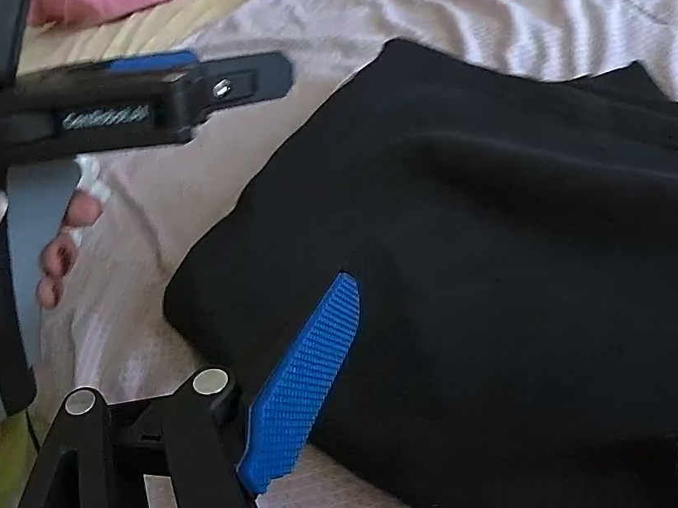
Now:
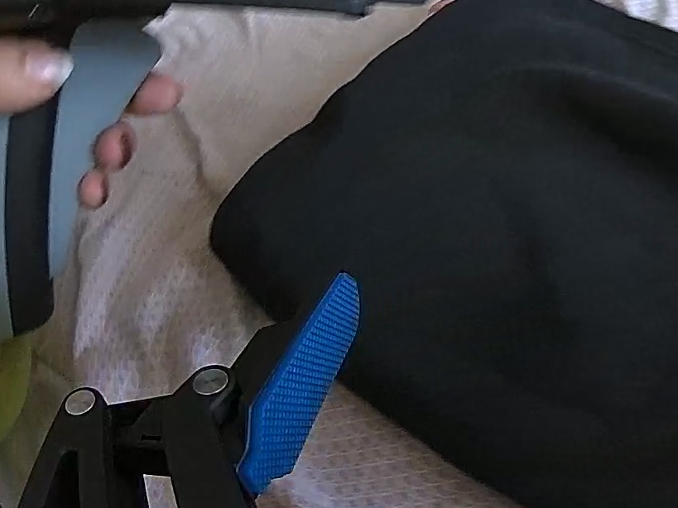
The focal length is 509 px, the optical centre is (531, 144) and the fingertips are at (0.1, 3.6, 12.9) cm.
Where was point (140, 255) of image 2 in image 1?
[119, 330]
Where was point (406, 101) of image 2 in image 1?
[304, 182]
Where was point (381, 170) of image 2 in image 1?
[285, 244]
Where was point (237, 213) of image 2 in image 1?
[185, 293]
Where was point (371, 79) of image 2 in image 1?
[274, 168]
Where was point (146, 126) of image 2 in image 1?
[88, 232]
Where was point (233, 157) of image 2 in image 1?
[181, 244]
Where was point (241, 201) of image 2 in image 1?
[186, 283]
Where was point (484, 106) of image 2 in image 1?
[368, 177]
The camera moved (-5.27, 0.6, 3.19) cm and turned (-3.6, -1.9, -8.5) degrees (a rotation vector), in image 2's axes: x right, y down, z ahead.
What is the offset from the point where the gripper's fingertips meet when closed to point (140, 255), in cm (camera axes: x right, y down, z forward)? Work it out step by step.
In image 1: (119, 330)
Lens distortion: too large to triangulate
Estimated depth ≈ 16.5 cm
Right of the camera ≈ -16.7 cm
Down from the camera ≈ 4.7 cm
Offset = (right, down, depth) - fingertips = (-16.7, 4.7, 16.5) - (0.1, 3.6, 12.9) = (-16.8, 1.1, 3.6) cm
Between the fingers? no
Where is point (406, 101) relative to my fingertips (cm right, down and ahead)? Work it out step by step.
In image 1: (304, 182)
Lens distortion: too large to triangulate
Estimated depth ≈ 20.2 cm
Right of the camera = (x - centre x) · depth / focal length = (406 - 531) · 20.2 / 509 = -5.0 cm
Down from the camera = (y - centre y) · depth / focal length = (101 - 144) · 20.2 / 509 = -1.7 cm
Offset = (right, down, depth) - fingertips = (-5.0, -1.7, 20.2) - (0.1, 3.6, 12.9) = (-5.1, -5.3, 7.3) cm
Between the fingers? no
